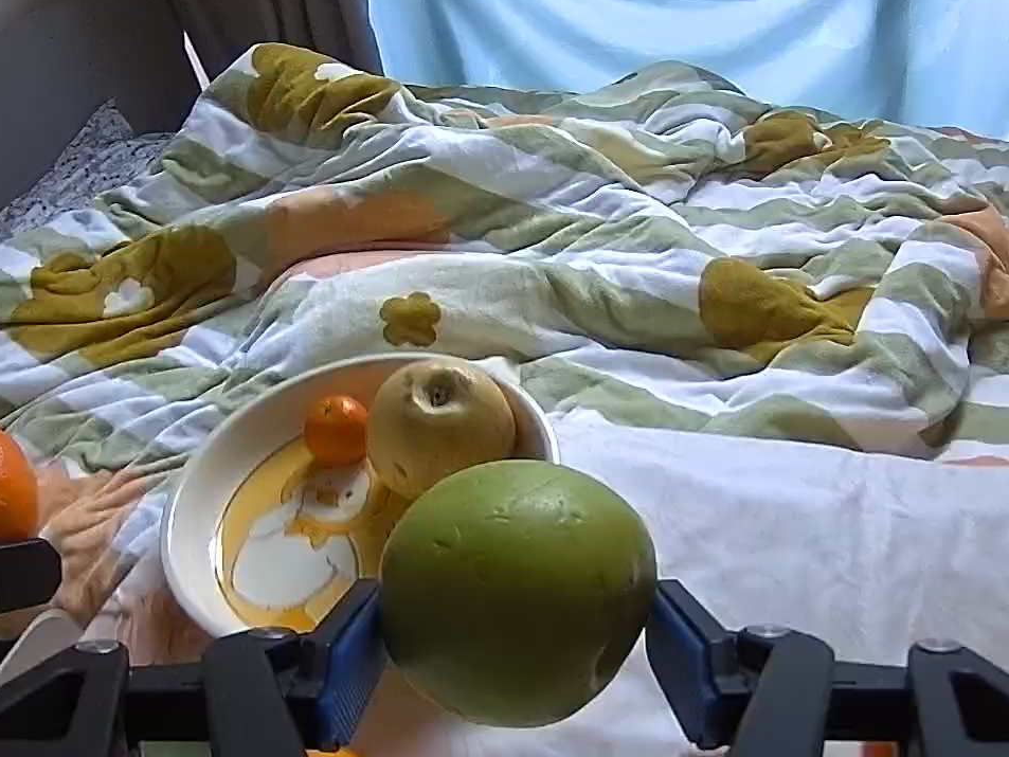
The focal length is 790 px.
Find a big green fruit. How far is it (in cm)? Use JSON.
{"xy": [516, 577], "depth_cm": 11.3}
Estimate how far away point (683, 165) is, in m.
1.037
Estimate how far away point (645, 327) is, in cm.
77.1
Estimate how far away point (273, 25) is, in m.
1.392
